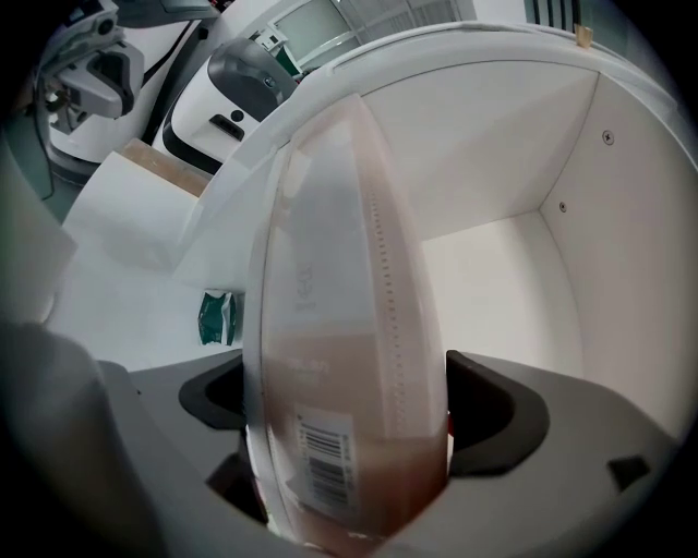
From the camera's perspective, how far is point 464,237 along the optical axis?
0.229 metres

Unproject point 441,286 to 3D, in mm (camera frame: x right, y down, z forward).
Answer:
(138, 14, 232)

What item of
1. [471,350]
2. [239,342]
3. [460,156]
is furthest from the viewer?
[239,342]

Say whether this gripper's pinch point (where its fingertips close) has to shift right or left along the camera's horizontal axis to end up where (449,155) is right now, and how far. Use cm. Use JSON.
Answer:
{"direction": "right", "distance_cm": 9.8}

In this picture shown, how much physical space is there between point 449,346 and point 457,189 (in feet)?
0.678

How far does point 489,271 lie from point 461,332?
0.098m

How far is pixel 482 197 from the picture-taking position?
163 mm

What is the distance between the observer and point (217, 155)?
54.8 cm

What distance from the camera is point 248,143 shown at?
0.276 meters

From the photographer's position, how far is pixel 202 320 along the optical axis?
35.9 cm

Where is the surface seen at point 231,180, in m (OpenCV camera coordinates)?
(-0.278, -0.228, 0.306)

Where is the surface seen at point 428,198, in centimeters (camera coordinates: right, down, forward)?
(9.1, -9.1, 17.2)

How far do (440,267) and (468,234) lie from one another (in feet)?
0.236

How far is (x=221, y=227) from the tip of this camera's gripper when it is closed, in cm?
21.6

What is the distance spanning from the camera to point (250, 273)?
7.3 cm

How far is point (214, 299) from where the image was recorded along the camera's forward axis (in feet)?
1.302

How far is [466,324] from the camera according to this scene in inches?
7.94

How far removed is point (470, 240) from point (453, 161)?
145 mm

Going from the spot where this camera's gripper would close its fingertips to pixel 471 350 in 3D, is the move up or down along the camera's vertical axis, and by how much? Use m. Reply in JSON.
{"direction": "down", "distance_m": 0.049}

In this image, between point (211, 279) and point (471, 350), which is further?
point (211, 279)

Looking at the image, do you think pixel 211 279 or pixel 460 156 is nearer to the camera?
pixel 460 156

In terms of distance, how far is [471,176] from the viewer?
0.135 metres

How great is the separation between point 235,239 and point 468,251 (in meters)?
0.353

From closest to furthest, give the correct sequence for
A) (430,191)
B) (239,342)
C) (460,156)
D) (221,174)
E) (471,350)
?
(460,156) → (430,191) → (471,350) → (221,174) → (239,342)

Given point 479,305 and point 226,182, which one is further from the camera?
point 226,182

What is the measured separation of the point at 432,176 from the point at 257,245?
0.168 m

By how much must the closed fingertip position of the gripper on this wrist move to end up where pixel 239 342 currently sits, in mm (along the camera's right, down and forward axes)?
(-343, 155, 339)
